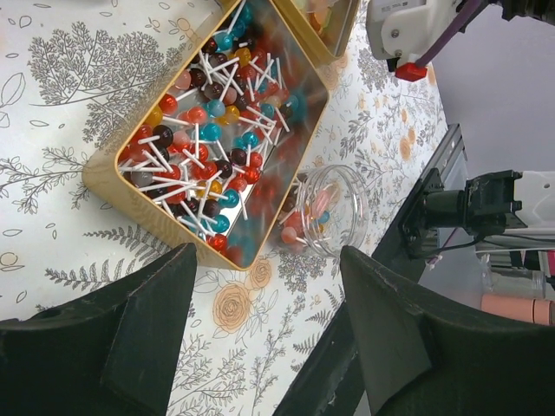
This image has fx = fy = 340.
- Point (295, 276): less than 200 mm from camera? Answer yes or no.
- No
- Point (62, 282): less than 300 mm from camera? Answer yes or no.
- Yes
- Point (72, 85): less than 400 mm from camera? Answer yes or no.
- Yes
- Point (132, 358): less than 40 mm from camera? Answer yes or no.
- No
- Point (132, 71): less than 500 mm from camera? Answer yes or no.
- Yes
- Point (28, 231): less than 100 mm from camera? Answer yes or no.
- No
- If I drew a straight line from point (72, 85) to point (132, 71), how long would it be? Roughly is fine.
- The actual distance between point (72, 85) and point (132, 71) is close to 42 mm.
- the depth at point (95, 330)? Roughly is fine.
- The camera's distance to point (95, 330) comes out to 66 mm.
